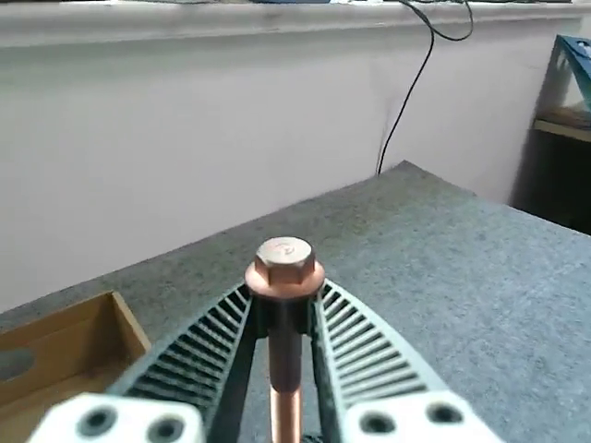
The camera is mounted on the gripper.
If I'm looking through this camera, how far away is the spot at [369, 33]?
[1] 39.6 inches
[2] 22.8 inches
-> 2
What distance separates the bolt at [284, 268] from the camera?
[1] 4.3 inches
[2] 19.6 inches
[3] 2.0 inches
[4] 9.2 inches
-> 1
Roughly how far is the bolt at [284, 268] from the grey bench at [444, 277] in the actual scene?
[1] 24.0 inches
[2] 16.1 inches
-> 2
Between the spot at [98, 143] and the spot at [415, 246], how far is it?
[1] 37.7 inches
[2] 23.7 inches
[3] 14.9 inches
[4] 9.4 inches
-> 3
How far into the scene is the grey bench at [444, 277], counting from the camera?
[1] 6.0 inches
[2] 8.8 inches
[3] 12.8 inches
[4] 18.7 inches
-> 4
